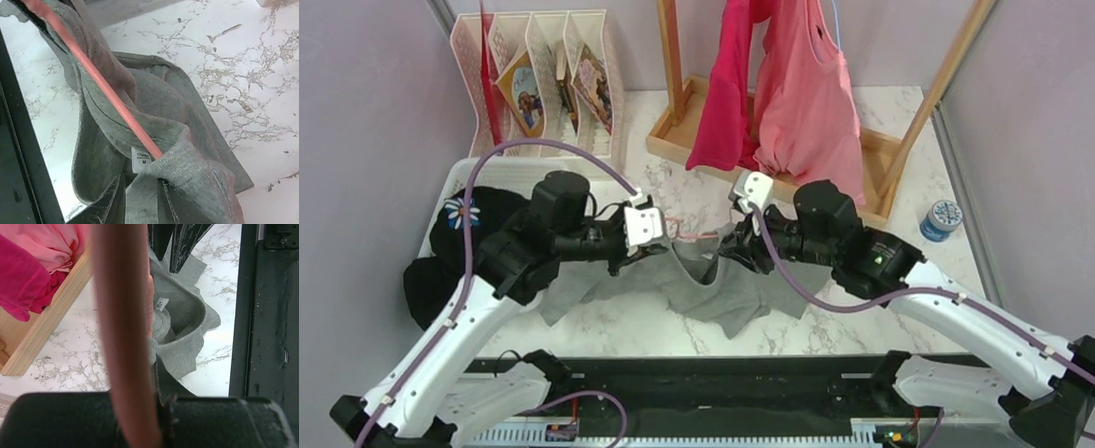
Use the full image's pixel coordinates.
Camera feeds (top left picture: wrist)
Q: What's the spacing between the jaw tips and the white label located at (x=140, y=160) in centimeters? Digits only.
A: 3.8
